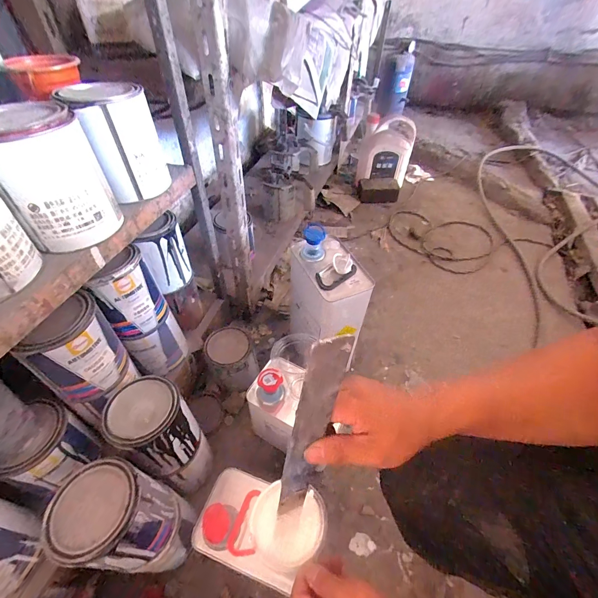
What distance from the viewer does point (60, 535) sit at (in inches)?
13.96

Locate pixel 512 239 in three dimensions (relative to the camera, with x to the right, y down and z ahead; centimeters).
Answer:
(85.7, -24.0, 126.6)

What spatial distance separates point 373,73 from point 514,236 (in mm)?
1485

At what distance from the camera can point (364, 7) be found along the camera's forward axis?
42.68 inches

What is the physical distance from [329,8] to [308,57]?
33.8cm

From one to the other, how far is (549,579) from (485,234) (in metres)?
1.216

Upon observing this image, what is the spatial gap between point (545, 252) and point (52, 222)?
149.4cm

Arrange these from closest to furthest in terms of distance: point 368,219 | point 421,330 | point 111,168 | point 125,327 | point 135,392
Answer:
point 111,168
point 135,392
point 125,327
point 421,330
point 368,219

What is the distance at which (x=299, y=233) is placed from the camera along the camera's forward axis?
1.176 meters

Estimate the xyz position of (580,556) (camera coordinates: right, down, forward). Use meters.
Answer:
(0.258, 0.236, 0.289)

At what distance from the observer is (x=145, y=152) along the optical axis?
0.436 m

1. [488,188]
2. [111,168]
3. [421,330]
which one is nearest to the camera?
[111,168]

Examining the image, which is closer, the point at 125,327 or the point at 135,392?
the point at 135,392

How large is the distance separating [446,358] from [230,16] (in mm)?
835

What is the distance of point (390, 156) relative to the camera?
138.3cm

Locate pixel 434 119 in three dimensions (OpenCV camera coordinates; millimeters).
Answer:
(1042, -1387, 2432)

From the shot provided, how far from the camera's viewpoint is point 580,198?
1471 millimetres

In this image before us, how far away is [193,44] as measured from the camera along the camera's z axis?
1.423 feet

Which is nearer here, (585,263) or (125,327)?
(125,327)

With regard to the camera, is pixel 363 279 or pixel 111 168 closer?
pixel 111 168

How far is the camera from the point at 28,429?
41.1cm

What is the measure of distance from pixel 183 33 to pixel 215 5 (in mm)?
56

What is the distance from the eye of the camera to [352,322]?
0.609 meters
